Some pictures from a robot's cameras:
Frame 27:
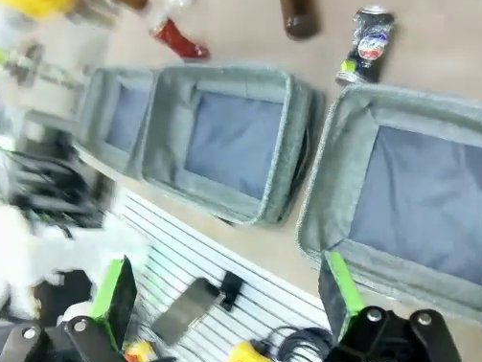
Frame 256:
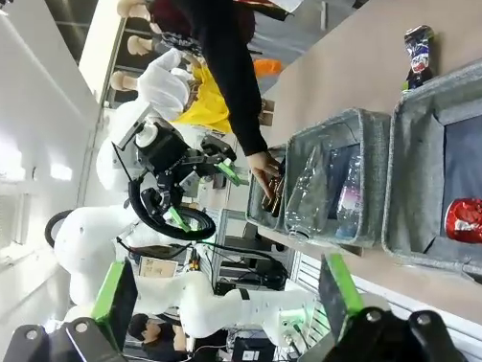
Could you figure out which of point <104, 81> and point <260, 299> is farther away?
point <104, 81>
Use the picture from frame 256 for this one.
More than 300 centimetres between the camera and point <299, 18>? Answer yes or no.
no
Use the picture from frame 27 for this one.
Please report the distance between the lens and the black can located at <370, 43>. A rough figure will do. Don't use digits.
forty-three centimetres
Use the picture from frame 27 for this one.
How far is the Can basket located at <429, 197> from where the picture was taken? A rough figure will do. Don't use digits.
thirty-nine centimetres
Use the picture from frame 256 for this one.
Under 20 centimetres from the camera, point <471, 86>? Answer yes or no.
no
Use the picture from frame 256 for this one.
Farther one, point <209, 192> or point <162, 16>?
point <209, 192>
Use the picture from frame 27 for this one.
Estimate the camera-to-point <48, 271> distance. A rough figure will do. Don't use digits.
seventy-eight centimetres
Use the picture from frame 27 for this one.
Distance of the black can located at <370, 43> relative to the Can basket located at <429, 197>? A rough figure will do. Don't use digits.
twenty-two centimetres
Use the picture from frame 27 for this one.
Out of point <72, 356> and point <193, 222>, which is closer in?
point <72, 356>
